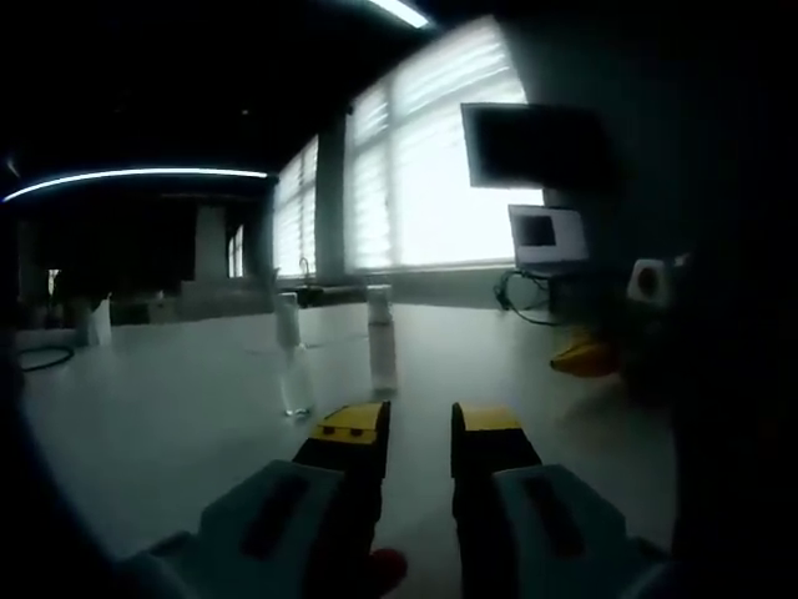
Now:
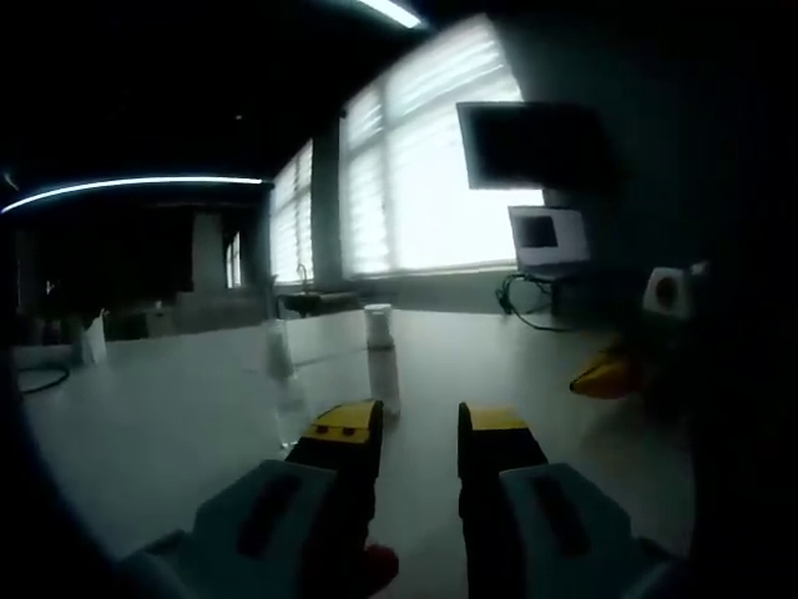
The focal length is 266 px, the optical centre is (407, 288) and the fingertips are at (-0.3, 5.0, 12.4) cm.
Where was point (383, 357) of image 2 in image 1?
[382, 333]
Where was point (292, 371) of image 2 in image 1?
[301, 341]
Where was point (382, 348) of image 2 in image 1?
[381, 324]
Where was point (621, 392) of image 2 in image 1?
[602, 372]
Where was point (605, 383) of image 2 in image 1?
[584, 362]
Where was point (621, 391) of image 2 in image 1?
[603, 371]
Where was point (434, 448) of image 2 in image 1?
[430, 439]
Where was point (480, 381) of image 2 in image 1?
[477, 375]
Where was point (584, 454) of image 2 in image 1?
[572, 436]
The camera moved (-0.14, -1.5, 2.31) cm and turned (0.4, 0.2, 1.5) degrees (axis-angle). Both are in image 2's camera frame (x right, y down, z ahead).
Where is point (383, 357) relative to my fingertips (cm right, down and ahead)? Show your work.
In image 1: (382, 333)
Lens distortion: too large to triangulate
Depth ≈ 25.8 cm
Right of the camera ≈ -2.4 cm
Down from the camera ≈ 6.9 cm
From the fingertips = (right, down, depth) - fingertips = (-2.4, 6.9, 25.8) - (-0.3, 5.0, 12.4) = (-2.1, 1.9, 13.4) cm
Is that point where the fingertips would close? no
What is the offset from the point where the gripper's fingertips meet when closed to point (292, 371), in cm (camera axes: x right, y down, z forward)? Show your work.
In image 1: (301, 341)
Lens distortion: too large to triangulate
Depth ≈ 20.5 cm
Right of the camera ≈ -9.9 cm
Down from the camera ≈ 7.1 cm
From the fingertips = (right, down, depth) - fingertips = (-9.9, 7.1, 20.5) - (-0.3, 5.0, 12.4) = (-9.6, 2.1, 8.1) cm
Is that point where the fingertips would close? no
